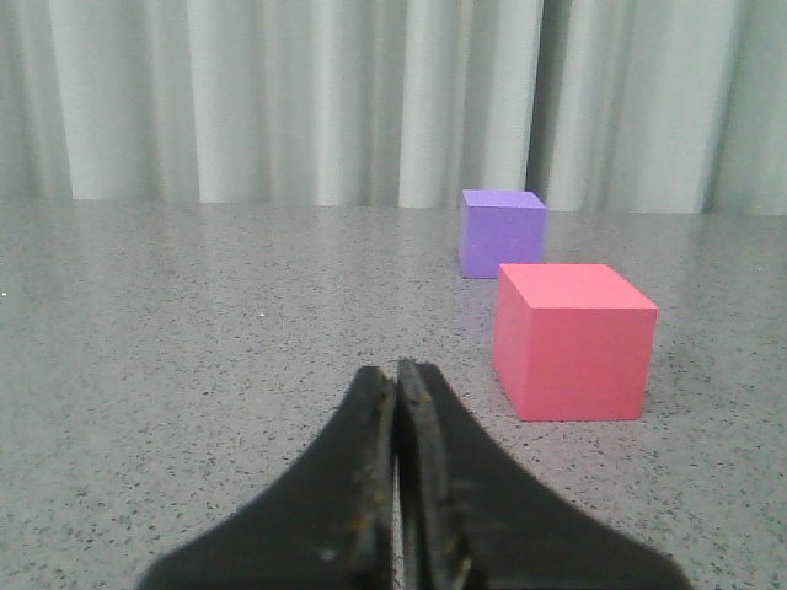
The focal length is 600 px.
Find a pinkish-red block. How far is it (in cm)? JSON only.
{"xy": [574, 326], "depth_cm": 27.8}
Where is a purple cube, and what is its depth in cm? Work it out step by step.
Location: (504, 221)
Edge pixels: (461, 234), (544, 234)
Size in pixels = 544 - 461 = 83 px
Actual size ≈ 6.4 cm
Distance = focal length * actual size / size in pixels = 600 * 6.4 / 83 = 46.3 cm
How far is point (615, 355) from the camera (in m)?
0.285
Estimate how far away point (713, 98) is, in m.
0.672
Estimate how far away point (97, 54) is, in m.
0.655
